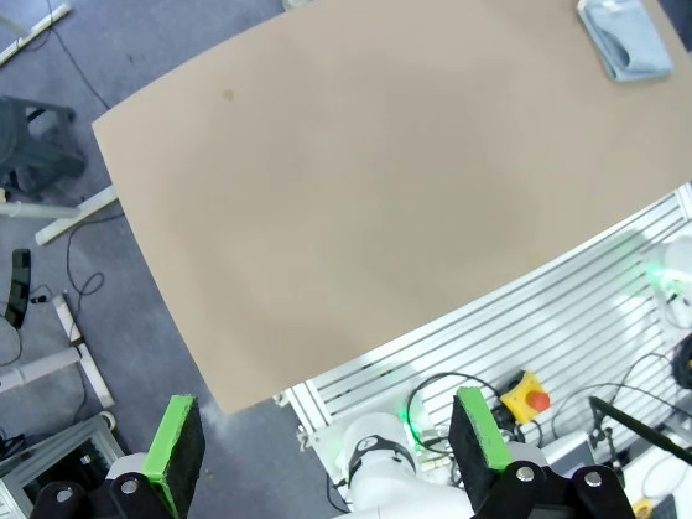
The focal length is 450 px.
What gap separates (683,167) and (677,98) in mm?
151

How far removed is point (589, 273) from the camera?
86.3cm

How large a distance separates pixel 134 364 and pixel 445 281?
1449mm

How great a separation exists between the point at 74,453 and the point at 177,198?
4.361 feet

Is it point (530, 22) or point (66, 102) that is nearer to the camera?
point (530, 22)

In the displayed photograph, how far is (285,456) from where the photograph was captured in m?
1.656

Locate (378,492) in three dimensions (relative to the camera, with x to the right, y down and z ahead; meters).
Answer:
(0.049, 0.336, 0.590)

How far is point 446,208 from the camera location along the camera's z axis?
2.386ft

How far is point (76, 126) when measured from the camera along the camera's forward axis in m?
1.636

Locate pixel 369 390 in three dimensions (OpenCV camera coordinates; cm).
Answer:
(4.8, 26.3, 87.6)

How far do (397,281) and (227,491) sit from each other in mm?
1440

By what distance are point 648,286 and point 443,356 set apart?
511 mm

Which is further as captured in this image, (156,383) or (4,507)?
(156,383)

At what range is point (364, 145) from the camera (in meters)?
0.727

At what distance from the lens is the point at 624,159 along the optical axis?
2.363ft

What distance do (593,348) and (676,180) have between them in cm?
40.2

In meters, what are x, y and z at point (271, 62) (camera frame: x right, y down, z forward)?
(-0.126, -0.344, 0.725)

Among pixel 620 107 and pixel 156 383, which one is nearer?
pixel 620 107

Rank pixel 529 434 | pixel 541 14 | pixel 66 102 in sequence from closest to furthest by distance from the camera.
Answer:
pixel 541 14, pixel 529 434, pixel 66 102

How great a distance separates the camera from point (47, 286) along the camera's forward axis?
1.664m

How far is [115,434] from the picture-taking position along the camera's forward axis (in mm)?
1674

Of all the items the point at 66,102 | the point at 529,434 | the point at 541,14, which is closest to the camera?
the point at 541,14

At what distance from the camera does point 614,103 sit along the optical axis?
718 millimetres
